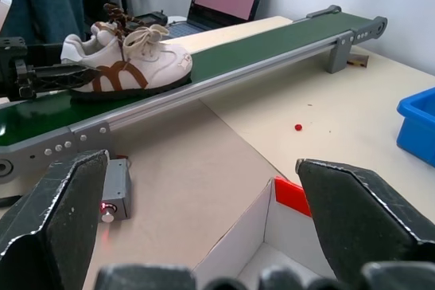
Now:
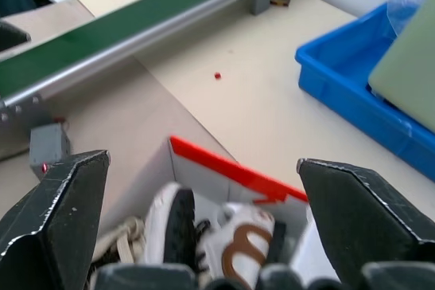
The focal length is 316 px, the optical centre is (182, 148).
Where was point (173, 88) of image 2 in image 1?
[248, 136]
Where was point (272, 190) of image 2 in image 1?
hidden
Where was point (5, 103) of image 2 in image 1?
[71, 129]
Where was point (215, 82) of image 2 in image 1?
[296, 133]
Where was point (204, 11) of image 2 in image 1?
[283, 61]
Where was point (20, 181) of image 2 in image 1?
hidden
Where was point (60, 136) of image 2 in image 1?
[124, 173]
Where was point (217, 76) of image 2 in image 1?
[298, 127]
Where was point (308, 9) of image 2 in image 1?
[390, 70]
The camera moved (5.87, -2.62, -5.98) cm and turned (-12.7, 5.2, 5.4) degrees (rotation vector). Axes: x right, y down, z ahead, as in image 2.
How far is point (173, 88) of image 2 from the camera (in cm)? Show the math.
Match in image 1: (248, 136)
Lens distortion: small
With the camera's turn undone = (248, 136) rotated by (12.7, -5.2, -5.4) degrees = (215, 60)
Parallax in x = 215 − 173 = 42 px
Pixels from centre = 215 − 182 = 33 px
Depth = (focal length × move right − pixels from centre × move ahead) / parallax = (316 × 5.87 − 33 × (-5.98)) / 42 = (1854.92 − (-197.34)) / 42 = 2052.26 / 42 = 48.9 cm
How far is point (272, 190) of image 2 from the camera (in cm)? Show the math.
Match in image 1: hidden, so can't triangulate
Depth by eye ≈ 28.0 cm
